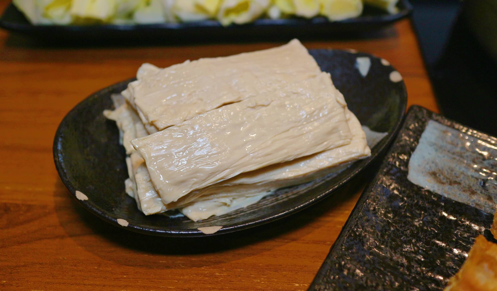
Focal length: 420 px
In camera coordinates, the folded tofu skin sheet seen at (233, 131) has a depth of 22.9 centimetres.
The segment joining the folded tofu skin sheet seen at (233, 131) and the dark speckled stoneware plate seen at (108, 166) has a length of 8.3 centimetres.
The range from the camera to the dark speckled stoneware plate seen at (108, 166) is 25.4 centimetres.
From the look of it, point (458, 218) is 22.0 centimetres from the camera.
Measured in 3D, the distance from point (458, 218) to point (120, 172) is 19.2 centimetres.
The camera is separated from point (421, 176) by 23.6 centimetres.
From where the picture was taken, point (292, 240) is about 23.6 centimetres away.
Point (292, 240) and point (421, 176) are 8.1 centimetres apart.
